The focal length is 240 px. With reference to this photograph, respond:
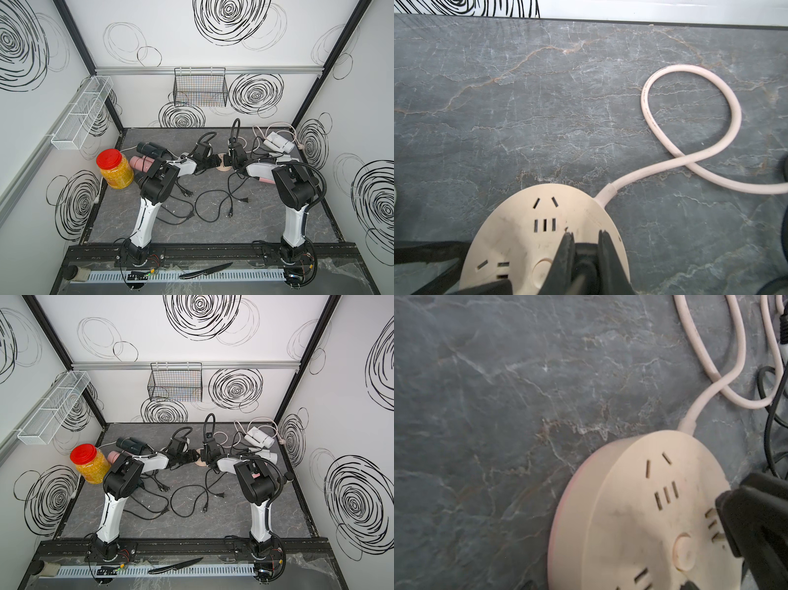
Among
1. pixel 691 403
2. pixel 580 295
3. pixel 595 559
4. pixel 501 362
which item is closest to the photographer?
pixel 595 559

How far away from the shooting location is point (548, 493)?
10.7 cm

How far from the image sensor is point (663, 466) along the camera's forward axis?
107mm

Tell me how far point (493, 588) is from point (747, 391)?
0.837 ft

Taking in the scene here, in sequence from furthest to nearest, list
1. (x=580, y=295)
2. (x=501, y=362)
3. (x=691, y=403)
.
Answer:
(x=691, y=403), (x=580, y=295), (x=501, y=362)

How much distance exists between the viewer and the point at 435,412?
9.0 cm

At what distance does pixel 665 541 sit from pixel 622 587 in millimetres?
27

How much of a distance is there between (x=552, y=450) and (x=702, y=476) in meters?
0.08

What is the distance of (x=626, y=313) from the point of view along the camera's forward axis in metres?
0.15

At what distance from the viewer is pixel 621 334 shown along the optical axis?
0.479 feet

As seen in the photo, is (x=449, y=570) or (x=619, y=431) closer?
(x=449, y=570)

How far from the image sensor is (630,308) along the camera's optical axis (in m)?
0.15

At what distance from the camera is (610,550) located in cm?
8.6

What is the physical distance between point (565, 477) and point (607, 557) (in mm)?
40

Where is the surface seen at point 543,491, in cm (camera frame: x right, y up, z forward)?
(-2.0, -2.0, 10.7)

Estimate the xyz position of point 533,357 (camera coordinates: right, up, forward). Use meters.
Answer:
(-0.025, 0.035, 0.113)

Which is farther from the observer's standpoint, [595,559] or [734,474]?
[734,474]

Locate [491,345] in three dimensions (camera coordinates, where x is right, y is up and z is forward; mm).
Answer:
(-40, 37, 104)

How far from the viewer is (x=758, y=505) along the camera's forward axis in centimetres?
9.2

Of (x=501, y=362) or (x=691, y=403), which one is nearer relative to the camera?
(x=501, y=362)

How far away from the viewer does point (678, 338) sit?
179 millimetres

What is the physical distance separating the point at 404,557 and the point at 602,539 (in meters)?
0.06

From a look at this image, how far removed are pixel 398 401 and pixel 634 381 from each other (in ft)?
0.36
